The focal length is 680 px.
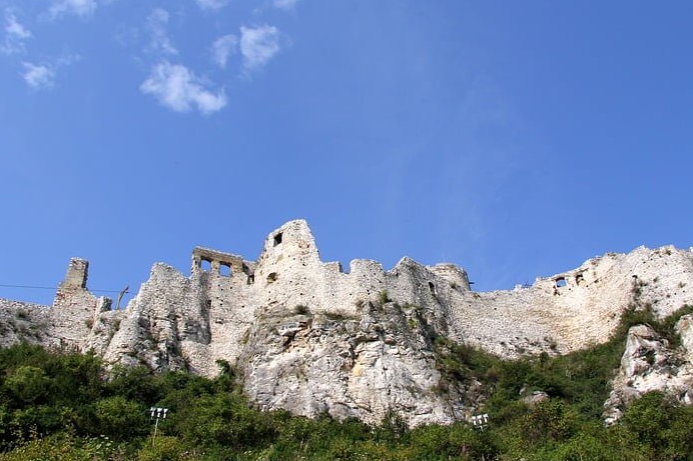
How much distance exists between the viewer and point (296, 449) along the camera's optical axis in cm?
2263

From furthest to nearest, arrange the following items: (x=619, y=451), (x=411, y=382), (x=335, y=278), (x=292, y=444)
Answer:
(x=335, y=278) > (x=411, y=382) > (x=292, y=444) > (x=619, y=451)

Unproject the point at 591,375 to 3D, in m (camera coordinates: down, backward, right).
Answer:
(7.00, -32.76, 11.79)

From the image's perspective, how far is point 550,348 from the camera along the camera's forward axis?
37.9 m

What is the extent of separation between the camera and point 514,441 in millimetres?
21939

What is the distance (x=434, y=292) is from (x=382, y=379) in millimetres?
10072

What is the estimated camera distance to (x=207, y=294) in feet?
123

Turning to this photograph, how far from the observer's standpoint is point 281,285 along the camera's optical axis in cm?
3612

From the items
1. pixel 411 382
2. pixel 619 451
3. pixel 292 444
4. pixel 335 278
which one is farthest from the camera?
pixel 335 278

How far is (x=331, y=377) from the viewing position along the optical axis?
1144 inches

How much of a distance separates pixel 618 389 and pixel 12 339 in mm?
27873

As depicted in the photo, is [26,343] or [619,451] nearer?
[619,451]

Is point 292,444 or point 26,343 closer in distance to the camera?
point 292,444

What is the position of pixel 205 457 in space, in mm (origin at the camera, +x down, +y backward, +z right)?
(6584, -20104, -4065)

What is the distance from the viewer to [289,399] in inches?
1100

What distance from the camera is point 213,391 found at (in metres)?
30.3

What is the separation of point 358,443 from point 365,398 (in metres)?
5.90

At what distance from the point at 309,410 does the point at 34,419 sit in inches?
384

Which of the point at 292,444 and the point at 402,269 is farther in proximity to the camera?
the point at 402,269

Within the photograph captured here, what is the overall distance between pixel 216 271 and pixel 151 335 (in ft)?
21.4

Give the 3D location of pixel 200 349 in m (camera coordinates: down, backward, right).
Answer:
(5.92, -34.29, -7.22)

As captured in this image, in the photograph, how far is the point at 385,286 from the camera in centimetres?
3503

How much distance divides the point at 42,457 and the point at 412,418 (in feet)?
56.7
